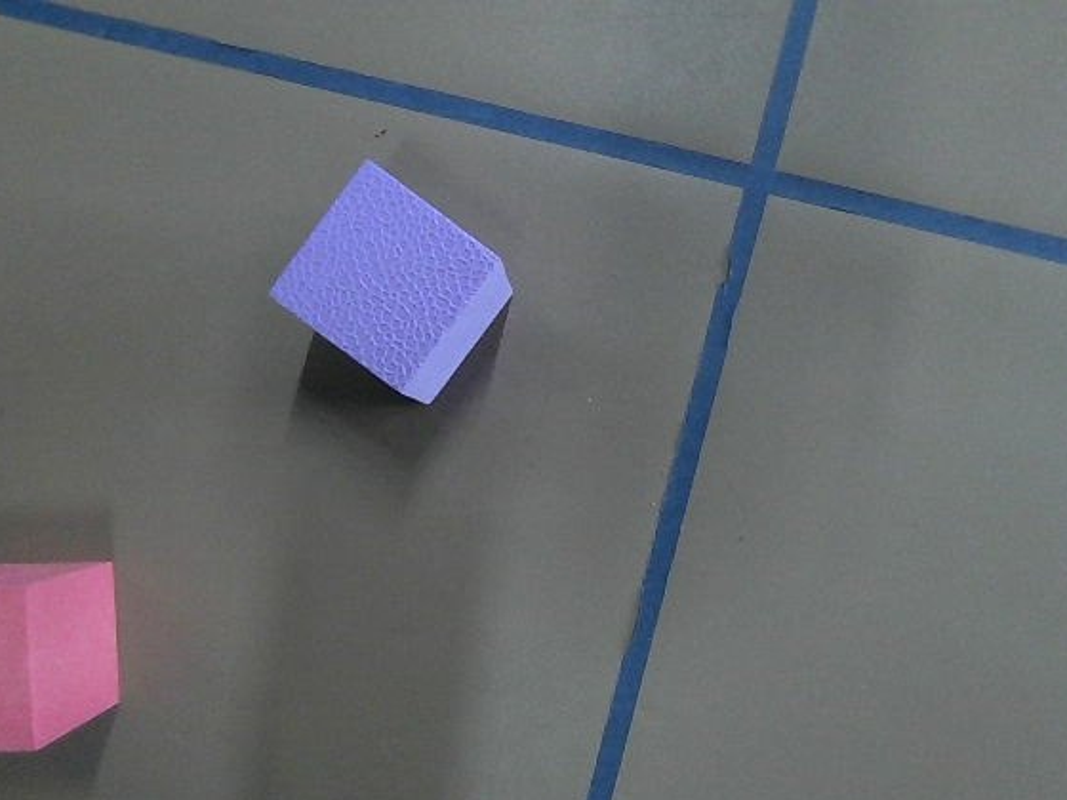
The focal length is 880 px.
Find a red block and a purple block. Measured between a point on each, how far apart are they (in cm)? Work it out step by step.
Red block: pixel (21, 654), depth ≈ 31.2 cm
Purple block: pixel (391, 282), depth ≈ 31.0 cm
Offset in the image plane ≈ 18.6 cm
Depth offset = 31.2 − 31.0 = 0.2 cm
Distance = √(offset in the image plane² + depth offset²) = √(18.6² + 0.2²) = 18.6 cm
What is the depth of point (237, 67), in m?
0.374
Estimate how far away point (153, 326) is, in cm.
37.9
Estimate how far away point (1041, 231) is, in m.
0.356
